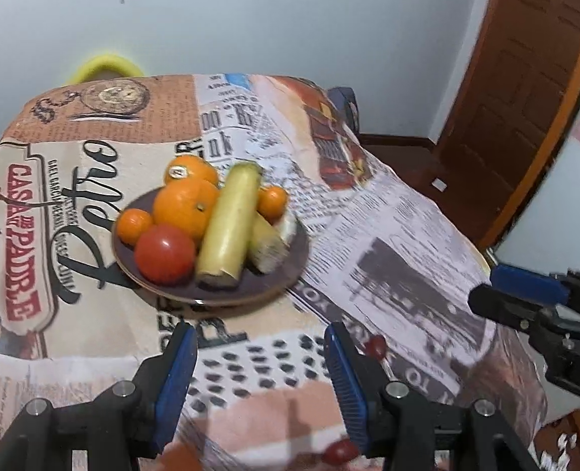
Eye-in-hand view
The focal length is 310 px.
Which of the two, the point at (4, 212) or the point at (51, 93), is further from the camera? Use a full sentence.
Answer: Of the point at (4, 212) and the point at (51, 93), the more distant from the viewpoint is the point at (51, 93).
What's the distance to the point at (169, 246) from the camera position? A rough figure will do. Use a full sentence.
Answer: The z-distance from the camera to the point at (169, 246) is 0.22 m.
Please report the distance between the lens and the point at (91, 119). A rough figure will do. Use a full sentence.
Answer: From where the picture was taken, the point at (91, 119) is about 0.39 m away.
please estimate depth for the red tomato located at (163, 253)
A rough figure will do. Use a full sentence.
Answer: The camera sees the red tomato located at (163, 253) at a depth of 0.22 m.
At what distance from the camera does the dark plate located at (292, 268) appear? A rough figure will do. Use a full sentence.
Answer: Relative to the camera, the dark plate located at (292, 268) sits at a depth of 0.28 m.
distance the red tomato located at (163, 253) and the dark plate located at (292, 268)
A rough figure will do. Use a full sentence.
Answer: The real-world distance between the red tomato located at (163, 253) and the dark plate located at (292, 268) is approximately 0.12 m.
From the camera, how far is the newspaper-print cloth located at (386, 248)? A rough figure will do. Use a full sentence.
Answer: The newspaper-print cloth located at (386, 248) appears at a camera distance of 0.35 m.
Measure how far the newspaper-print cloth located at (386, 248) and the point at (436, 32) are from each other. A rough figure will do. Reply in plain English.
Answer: Straight-line distance, the newspaper-print cloth located at (386, 248) to the point at (436, 32): 1.88 m.
